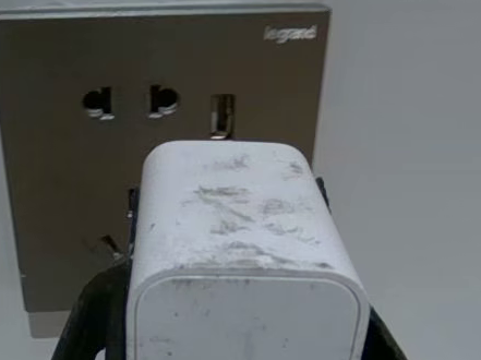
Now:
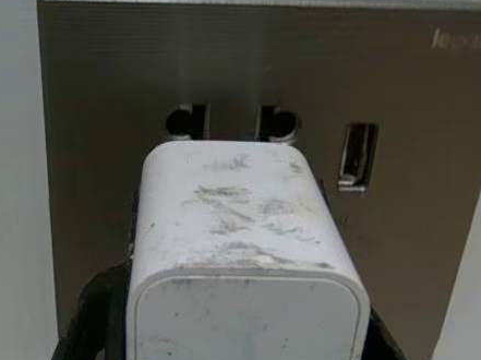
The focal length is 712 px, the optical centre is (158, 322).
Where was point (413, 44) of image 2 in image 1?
[253, 37]
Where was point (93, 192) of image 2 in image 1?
[35, 154]
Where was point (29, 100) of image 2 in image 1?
out of view
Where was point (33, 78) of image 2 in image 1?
out of view
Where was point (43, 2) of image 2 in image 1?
out of view
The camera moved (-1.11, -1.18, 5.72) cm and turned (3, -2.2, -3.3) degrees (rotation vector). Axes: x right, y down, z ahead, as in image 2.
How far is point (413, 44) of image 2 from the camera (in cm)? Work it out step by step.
Same point in image 1: (253, 37)
Lens distortion: small
Without the rotation = (253, 37) rotated by (-3, 2.2, 3.3) degrees = (294, 84)
Disparity in x = 294 - 413 = -119 px
Pixels from centre = 294 - 158 = 136 px
Depth = (focal length * move right - pixels from centre * move ahead) / disparity = (712 * (-1.11) - 136 * 5.72) / (-119) = (-790.32 - 777.92) / (-119) = -1568.24 / (-119) = 13.2 cm
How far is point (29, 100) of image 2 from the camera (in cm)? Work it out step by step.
Same point in image 1: out of view, so can't triangulate
Depth: about 14.1 cm
